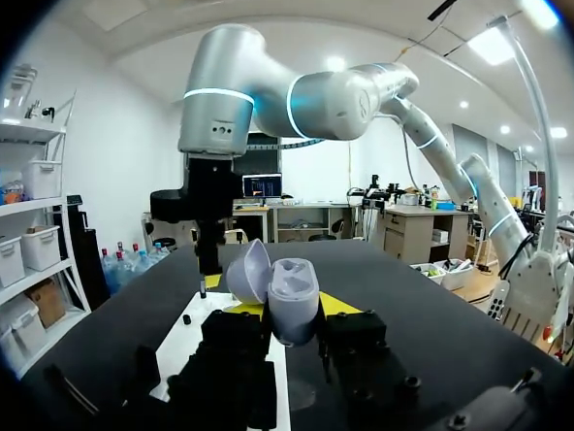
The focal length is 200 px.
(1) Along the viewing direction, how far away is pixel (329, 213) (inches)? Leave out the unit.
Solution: 100.6
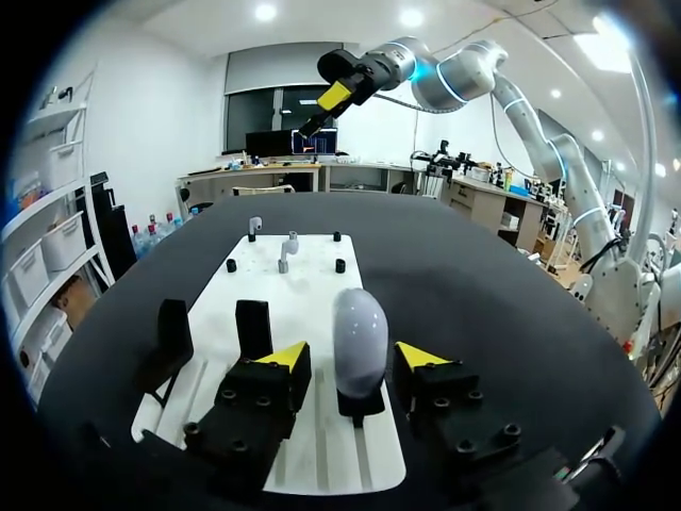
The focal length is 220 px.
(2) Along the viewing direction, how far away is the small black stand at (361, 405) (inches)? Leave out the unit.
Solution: 3.3
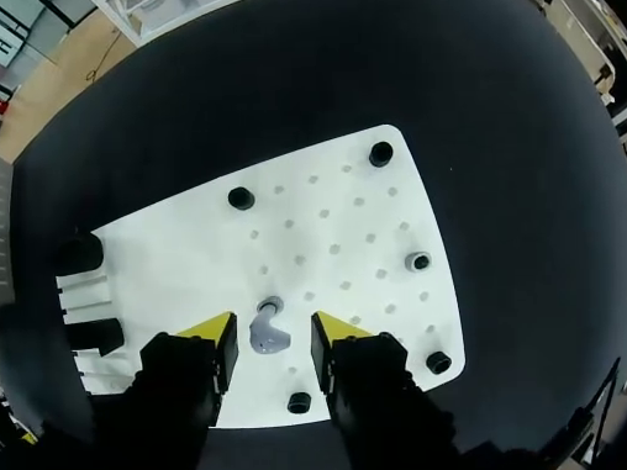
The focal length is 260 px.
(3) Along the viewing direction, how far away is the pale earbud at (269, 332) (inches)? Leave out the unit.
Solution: 4.2
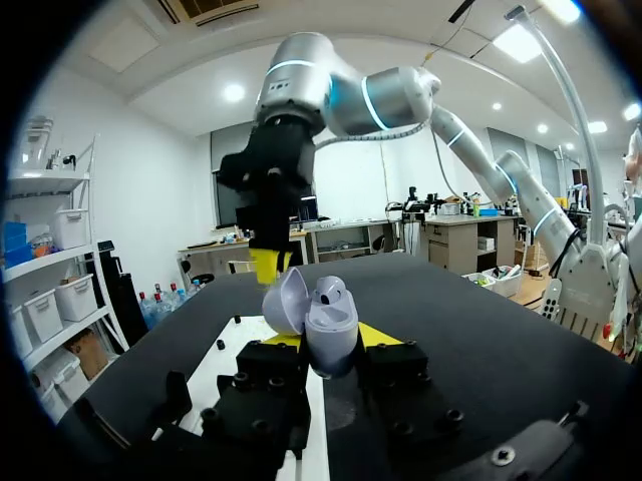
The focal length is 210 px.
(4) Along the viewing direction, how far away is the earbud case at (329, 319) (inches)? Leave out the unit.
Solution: 3.7
